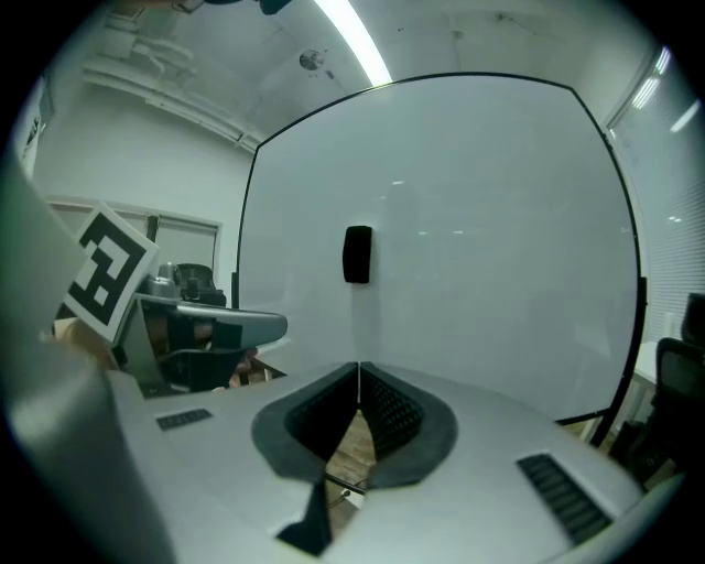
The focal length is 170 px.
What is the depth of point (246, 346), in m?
0.104
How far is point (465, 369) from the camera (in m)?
0.242
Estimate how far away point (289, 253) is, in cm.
42.2
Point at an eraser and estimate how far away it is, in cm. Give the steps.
Position in the image: (358, 255)
Edge pixels: (357, 226), (357, 283)
Apparent span = 283 − 226 = 57 px
Actual span ≈ 11.0 cm
Distance = focal length × actual span / apparent span = 170 × 11.0 / 57 = 32.8 cm
